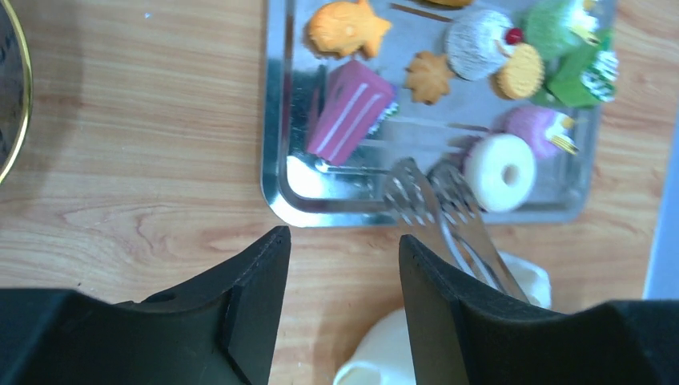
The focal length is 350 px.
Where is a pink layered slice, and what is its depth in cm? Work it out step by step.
Pixel: (359, 95)
Edges: (313, 153), (372, 71)
Apparent span = sqrt((372 - 313)**2 + (153 - 71)**2) = 101 px
Actual span ~ 6.9 cm
Depth = focal length * actual span / apparent span = 350 * 6.9 / 101 = 23.9 cm
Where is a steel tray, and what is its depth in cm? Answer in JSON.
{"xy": [319, 194], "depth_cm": 26.6}
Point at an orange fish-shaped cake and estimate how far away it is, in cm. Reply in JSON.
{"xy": [347, 28], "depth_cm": 24.2}
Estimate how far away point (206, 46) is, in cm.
22.5
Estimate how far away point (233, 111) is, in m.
0.236
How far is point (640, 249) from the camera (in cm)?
44.4
